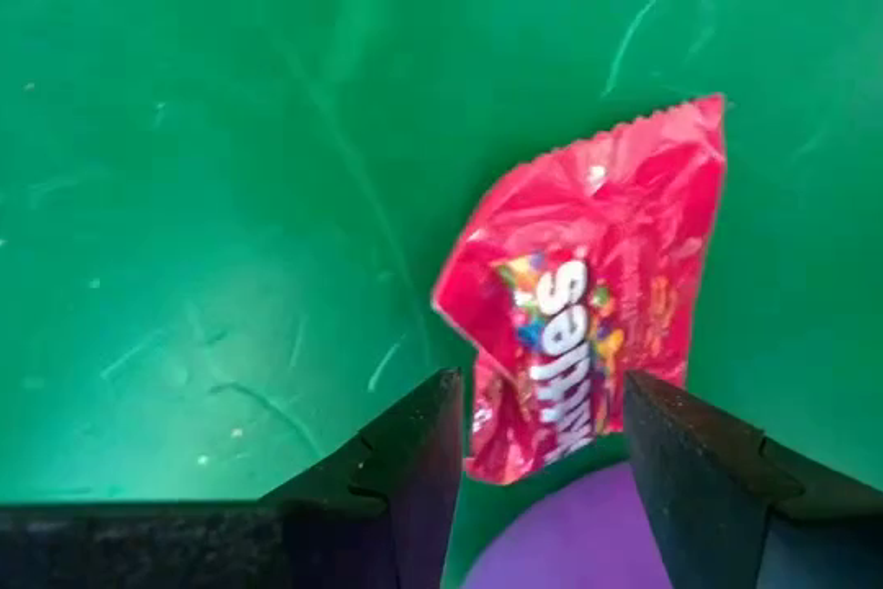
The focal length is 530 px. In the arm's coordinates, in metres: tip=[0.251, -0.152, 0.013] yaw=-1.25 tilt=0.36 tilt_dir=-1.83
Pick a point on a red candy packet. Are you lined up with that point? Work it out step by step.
Red candy packet: at (582, 334)
Spot straight below the gripper: (545, 391)
Gap right in the image ≈ 0.007 m
Gap up in the image ≈ 0.012 m
Image right, in the arm's axes = (cos(yaw), sin(yaw)) = (cos(-1.25), sin(-1.25)) = (0.315, -0.949)
Image up, in the arm's axes = (-sin(yaw), cos(yaw)) = (0.949, 0.315)
Move = gap right · image right + gap up · image up = 0.007 · (0.315, -0.949) + 0.012 · (0.949, 0.315) = (0.014, -0.003) m
New position = tip + move = (0.251, -0.152) + (0.014, -0.003) = (0.265, -0.155) m
Length of the move = √(0.014² + (-0.003)²) = 0.014 m
Lined up (within 0.02 m)? 0.014 < 0.02, so yes
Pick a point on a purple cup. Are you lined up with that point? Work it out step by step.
Purple cup: at (574, 540)
Spot straight below the gripper: (545, 391)
Gap right in the image ≈ 0.010 m
Gap up in the image ≈ -0.052 m
Image right, in the arm's axes = (cos(yaw), sin(yaw)) = (cos(-1.25), sin(-1.25)) = (0.315, -0.949)
Image up, in the arm's axes = (-sin(yaw), cos(yaw)) = (0.949, 0.315)
Move = gap right · image right + gap up · image up = 0.010 · (0.315, -0.949) + (-0.052) · (0.949, 0.315) = (-0.046, -0.026) m
New position = tip + move = (0.251, -0.152) + (-0.046, -0.026) = (0.205, -0.178) m
Length of the move = √((-0.046)² + (-0.026)²) = 0.053 m
Lined up (within 0.02 m)? 0.053 ≥ 0.02, so no
